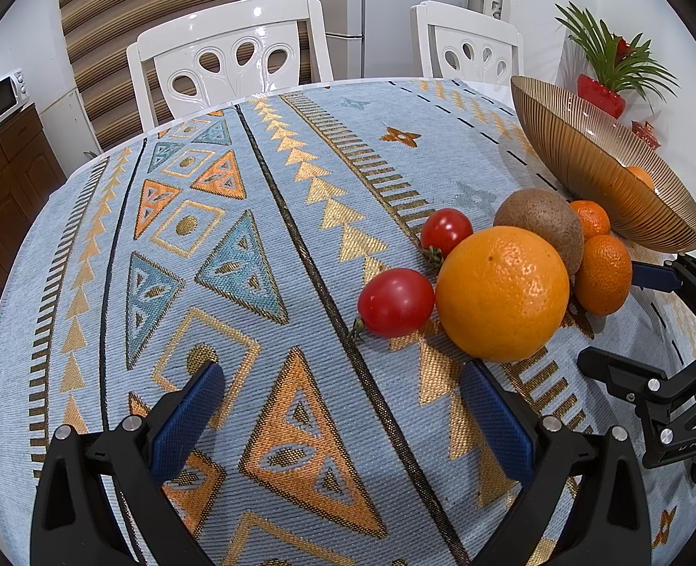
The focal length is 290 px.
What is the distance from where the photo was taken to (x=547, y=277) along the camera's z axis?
0.288 feet

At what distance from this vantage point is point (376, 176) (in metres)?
0.198

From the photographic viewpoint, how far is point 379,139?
9.19 inches

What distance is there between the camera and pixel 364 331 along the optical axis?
127mm

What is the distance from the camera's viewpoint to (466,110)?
303 mm

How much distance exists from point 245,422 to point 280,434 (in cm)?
1.5

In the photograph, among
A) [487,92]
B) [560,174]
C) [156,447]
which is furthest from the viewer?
[487,92]

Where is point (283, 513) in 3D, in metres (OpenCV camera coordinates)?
(-0.023, 0.086, 0.080)

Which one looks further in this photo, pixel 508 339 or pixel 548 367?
pixel 548 367

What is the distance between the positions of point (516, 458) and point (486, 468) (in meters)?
0.036

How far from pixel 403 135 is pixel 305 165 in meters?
0.103

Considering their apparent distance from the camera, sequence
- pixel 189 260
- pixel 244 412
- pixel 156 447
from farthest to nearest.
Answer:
pixel 189 260, pixel 244 412, pixel 156 447

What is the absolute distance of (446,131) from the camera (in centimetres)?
25.3

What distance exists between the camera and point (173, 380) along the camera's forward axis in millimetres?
109

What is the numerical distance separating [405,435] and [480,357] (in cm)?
4.2

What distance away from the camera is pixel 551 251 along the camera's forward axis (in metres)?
0.095

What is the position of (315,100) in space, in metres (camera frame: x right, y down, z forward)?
(-0.038, -0.225, 0.301)

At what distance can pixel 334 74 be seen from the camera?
95.0 cm

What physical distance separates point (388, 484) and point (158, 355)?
0.119 m

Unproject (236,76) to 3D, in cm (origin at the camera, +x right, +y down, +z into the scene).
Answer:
(-19.6, -37.2, 39.0)

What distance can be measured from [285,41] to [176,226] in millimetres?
460

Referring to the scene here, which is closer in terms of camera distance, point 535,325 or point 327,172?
point 535,325

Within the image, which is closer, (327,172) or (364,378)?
(364,378)
